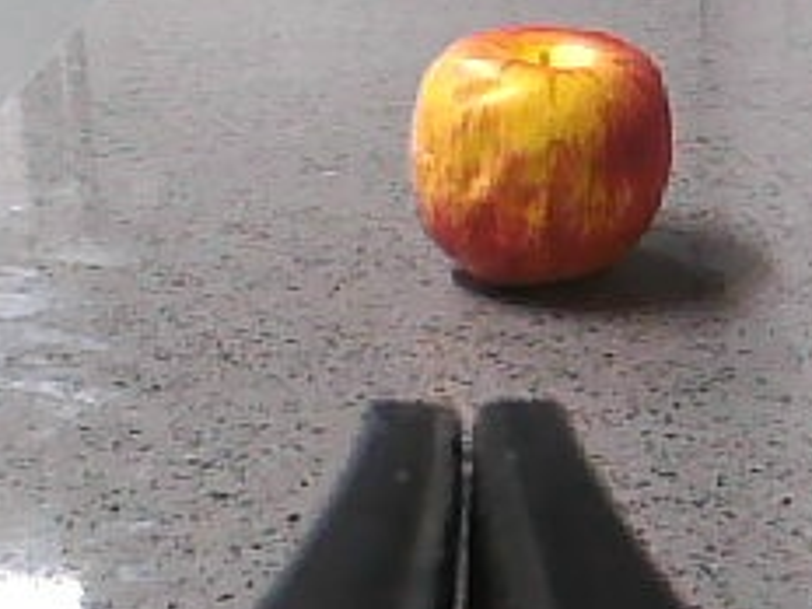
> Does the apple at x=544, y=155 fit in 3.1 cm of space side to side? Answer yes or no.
No.
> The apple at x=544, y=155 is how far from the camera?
437 mm.
